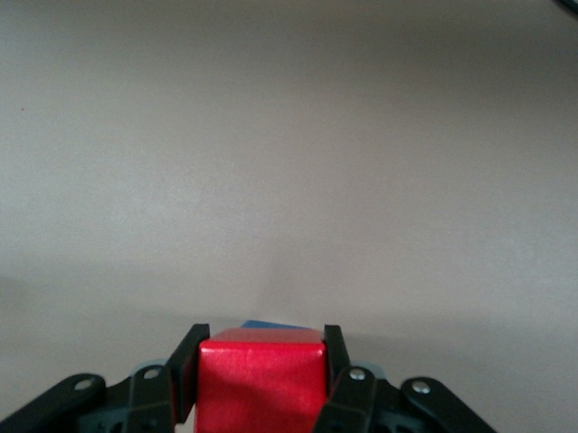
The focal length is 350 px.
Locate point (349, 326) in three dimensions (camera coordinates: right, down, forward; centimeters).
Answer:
(4.1, 7.7, 24.7)

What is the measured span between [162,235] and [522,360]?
271mm

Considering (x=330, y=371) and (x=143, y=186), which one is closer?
(x=330, y=371)

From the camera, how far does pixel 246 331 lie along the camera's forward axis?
0.166 metres

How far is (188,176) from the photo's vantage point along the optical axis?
0.884ft

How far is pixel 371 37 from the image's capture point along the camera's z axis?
0.273 m

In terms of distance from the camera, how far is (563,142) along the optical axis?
0.252m

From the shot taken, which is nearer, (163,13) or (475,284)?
(475,284)

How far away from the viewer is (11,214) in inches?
10.90

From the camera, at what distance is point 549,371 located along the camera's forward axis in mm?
234

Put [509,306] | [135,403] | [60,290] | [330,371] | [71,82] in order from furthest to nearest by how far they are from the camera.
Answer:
[71,82] → [60,290] → [509,306] → [330,371] → [135,403]

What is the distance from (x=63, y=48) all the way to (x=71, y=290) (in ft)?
0.663

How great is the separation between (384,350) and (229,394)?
0.142 m

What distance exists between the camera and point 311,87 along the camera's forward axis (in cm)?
27.1

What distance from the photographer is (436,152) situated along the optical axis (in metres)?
0.258

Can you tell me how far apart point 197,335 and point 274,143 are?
16.4cm

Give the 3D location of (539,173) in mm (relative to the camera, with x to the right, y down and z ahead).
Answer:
(180, -32, 250)

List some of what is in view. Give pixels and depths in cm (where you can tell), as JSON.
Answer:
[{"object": "red block", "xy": [262, 378], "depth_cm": 13.6}, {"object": "blue cube", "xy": [271, 325]}]
